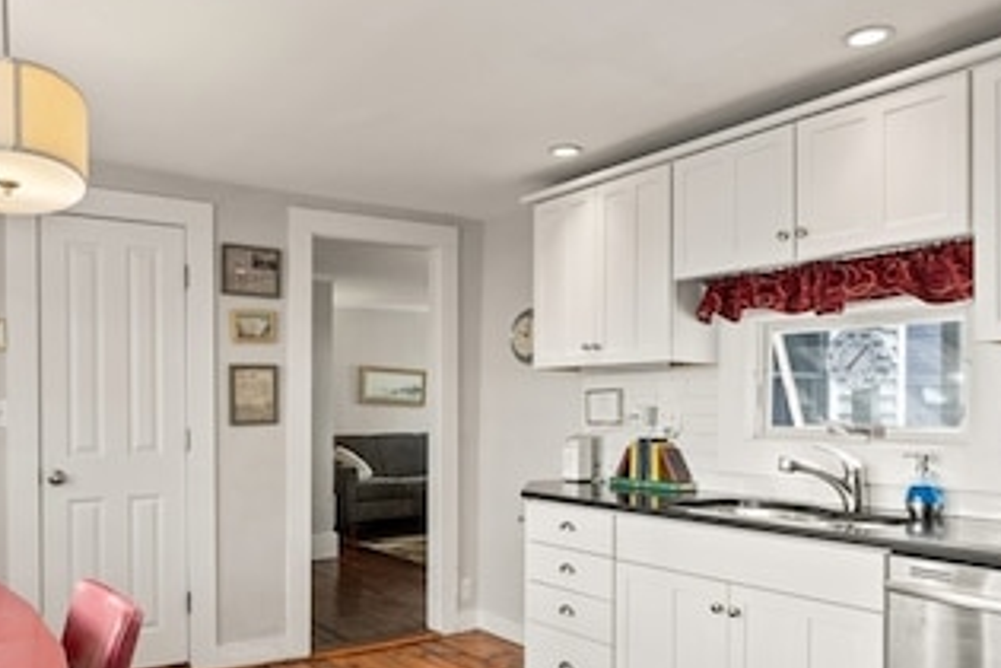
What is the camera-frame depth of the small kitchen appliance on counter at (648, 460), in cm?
350.4
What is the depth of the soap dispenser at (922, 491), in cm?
262.1
